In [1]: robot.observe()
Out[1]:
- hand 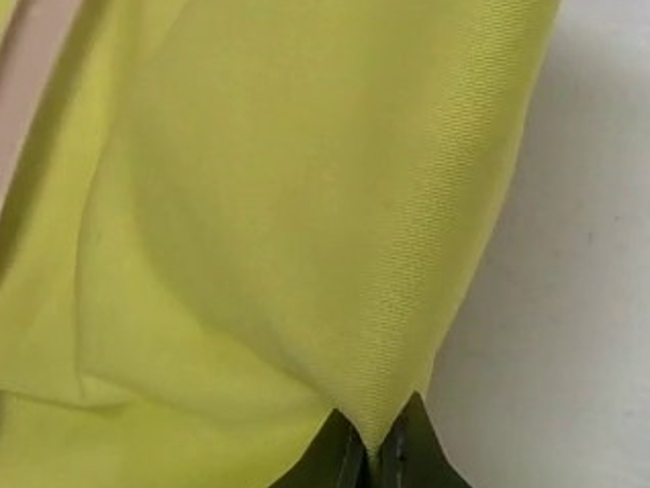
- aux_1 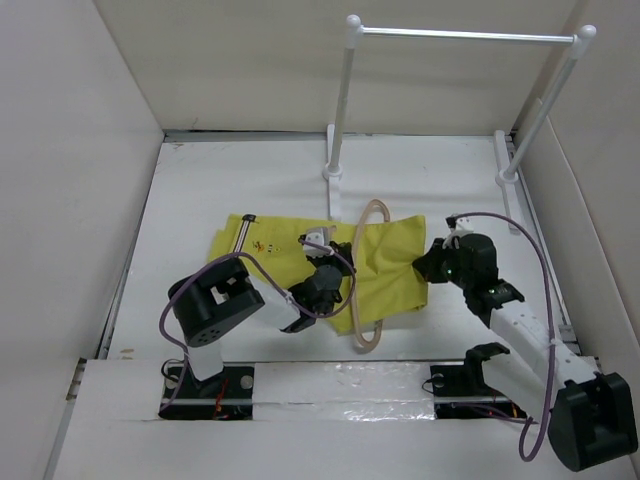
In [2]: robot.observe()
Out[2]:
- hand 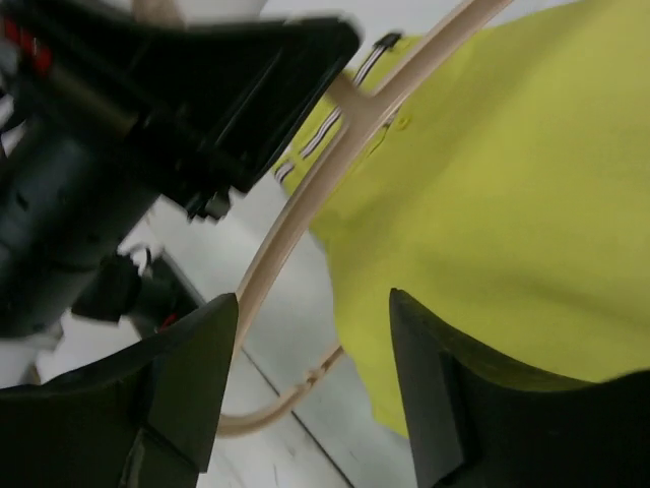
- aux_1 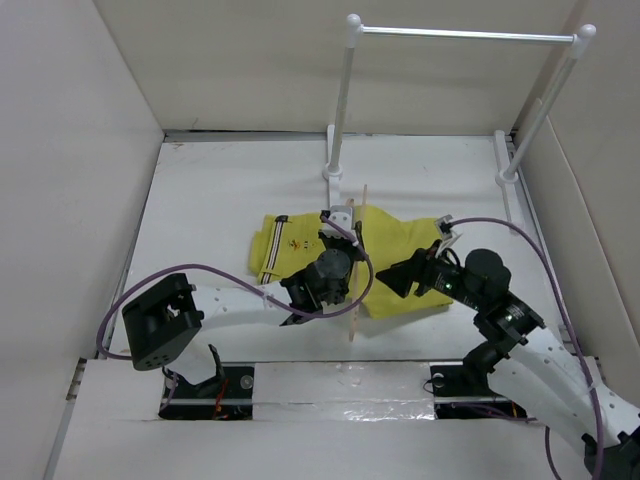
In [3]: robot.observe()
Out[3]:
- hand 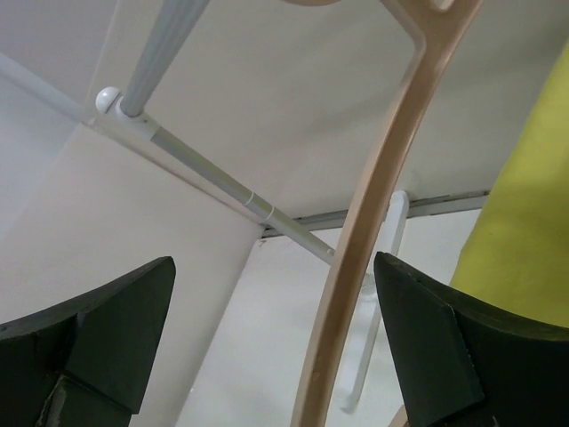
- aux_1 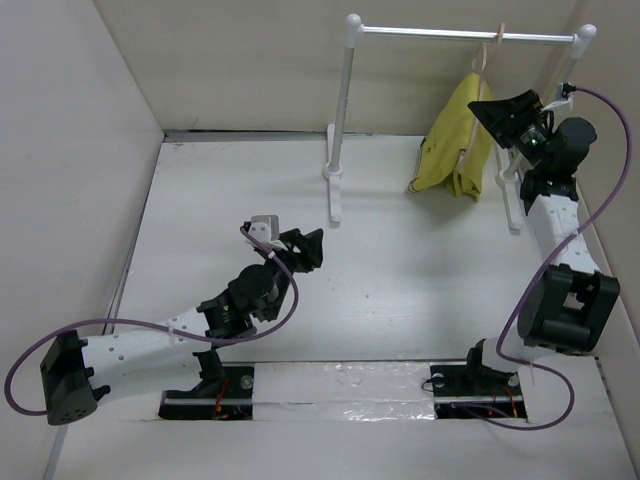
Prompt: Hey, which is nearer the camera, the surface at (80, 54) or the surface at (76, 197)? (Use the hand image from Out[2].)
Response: The surface at (80, 54)

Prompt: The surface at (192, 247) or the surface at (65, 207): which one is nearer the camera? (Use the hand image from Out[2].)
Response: The surface at (65, 207)

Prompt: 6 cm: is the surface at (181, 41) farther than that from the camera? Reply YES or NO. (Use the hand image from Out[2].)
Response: YES

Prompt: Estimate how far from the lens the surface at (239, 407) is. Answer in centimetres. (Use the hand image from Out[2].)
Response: 42.1 cm

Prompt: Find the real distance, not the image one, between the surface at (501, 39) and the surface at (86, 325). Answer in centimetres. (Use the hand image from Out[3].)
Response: 41.7 cm

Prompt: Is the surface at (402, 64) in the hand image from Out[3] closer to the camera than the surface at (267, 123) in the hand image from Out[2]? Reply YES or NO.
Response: NO

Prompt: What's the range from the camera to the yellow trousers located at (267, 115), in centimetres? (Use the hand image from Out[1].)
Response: 14.9 cm

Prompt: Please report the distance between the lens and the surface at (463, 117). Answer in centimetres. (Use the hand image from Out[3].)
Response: 43.7 cm

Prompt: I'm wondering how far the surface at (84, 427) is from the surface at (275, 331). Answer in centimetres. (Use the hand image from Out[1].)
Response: 12.0 cm

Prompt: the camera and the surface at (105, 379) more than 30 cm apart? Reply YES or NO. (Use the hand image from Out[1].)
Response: NO

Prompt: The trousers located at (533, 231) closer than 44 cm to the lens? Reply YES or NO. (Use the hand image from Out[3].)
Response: YES

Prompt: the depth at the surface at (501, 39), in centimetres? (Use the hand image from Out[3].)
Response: 34.1 cm

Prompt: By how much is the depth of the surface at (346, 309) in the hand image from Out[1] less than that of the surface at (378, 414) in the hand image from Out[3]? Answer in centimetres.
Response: 35.1 cm

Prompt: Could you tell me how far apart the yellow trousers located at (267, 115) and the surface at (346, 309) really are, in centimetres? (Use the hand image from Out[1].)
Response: 4.5 cm

